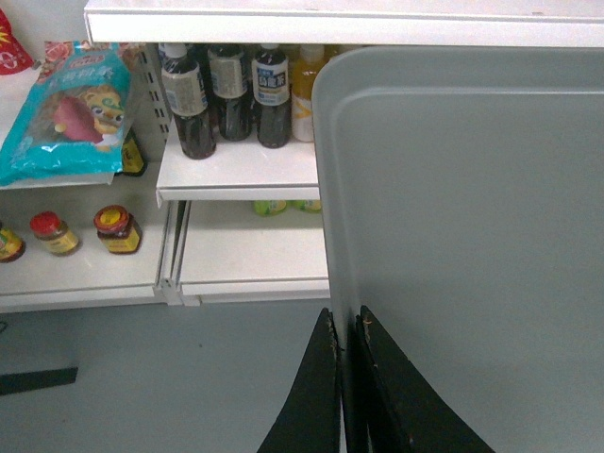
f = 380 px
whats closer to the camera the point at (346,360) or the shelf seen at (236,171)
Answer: The point at (346,360)
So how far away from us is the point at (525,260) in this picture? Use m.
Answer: 0.119 m
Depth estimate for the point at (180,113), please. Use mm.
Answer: 655 mm
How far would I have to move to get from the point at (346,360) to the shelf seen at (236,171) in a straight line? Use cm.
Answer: 67.0 cm
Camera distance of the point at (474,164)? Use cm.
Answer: 14.1 cm
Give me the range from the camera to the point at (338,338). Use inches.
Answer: 3.5 in
